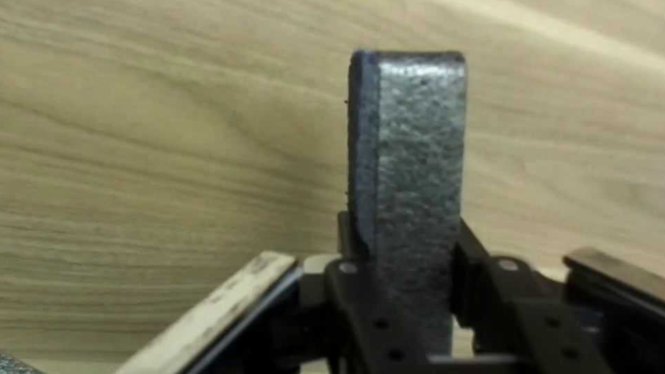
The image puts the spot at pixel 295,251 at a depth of 31.3 centimeters.
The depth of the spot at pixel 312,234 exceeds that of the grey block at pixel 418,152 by 16.9 centimeters.
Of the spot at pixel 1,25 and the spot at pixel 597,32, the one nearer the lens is the spot at pixel 1,25.
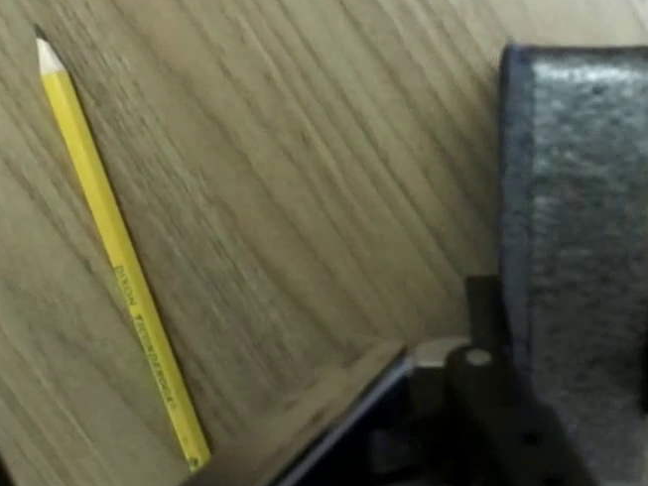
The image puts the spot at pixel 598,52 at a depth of 13.9 centimeters.
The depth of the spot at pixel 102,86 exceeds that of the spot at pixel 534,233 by 8.0 centimeters.
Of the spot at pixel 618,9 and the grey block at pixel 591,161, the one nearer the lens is the grey block at pixel 591,161.
